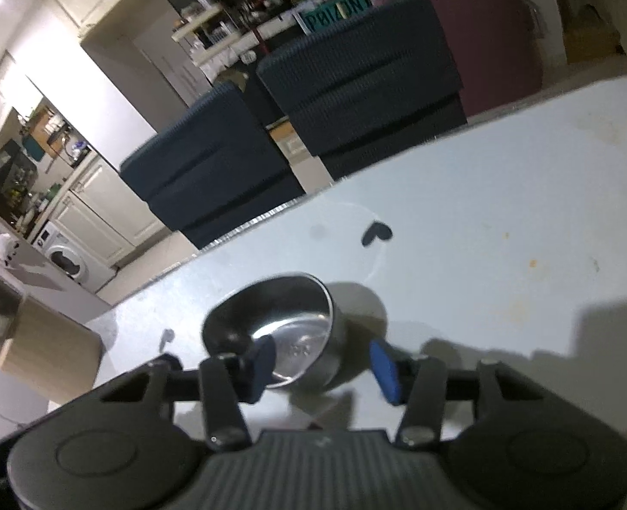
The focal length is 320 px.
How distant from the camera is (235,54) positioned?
1.491 metres

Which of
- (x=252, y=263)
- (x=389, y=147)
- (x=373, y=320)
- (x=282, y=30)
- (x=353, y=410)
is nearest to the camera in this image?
(x=353, y=410)

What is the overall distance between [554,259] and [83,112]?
225.5 cm

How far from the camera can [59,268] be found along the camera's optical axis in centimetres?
94.0

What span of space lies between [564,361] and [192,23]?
1970mm

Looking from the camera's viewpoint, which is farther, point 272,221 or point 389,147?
point 389,147

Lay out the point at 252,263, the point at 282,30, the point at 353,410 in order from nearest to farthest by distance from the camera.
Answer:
the point at 353,410 < the point at 252,263 < the point at 282,30

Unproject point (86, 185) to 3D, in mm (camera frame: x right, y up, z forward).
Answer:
(-1668, 531, 1891)

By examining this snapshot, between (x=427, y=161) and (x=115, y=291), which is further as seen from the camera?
(x=115, y=291)

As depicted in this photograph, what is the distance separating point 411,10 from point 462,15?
1.047 meters

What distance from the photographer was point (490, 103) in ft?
4.715

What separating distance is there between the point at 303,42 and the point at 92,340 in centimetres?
64.4

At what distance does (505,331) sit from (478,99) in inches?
66.26

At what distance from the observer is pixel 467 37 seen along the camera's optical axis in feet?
3.840

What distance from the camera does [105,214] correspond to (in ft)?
6.886

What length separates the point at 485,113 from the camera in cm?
147.4

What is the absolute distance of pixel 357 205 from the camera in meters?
0.334

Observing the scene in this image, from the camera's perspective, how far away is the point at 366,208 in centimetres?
32.5

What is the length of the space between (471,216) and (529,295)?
91 mm

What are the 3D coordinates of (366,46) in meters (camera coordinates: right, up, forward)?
(0.100, 0.417, 0.535)

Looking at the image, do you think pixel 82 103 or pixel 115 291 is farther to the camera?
pixel 115 291

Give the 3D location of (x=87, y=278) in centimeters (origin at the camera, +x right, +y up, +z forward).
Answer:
(-213.5, -18.8, 247.7)

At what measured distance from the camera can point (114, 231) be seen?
87.58 inches
